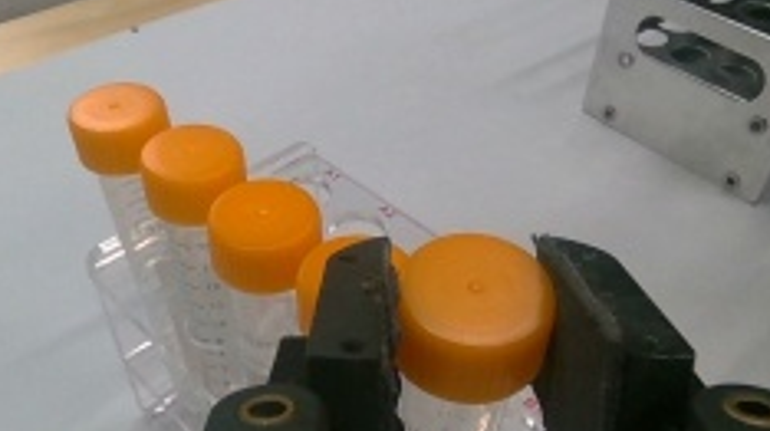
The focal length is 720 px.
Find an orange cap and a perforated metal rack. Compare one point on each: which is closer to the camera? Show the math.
Orange cap: pixel (116, 116), depth ≈ 15.1 cm
Perforated metal rack: pixel (722, 80), depth ≈ 31.6 cm
Comparison: 15.1 < 31.6
Closer: orange cap
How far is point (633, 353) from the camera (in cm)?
7.6
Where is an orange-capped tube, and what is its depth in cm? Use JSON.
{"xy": [475, 310], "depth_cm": 9.6}
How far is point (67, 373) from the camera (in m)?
0.25
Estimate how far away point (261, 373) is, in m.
0.15
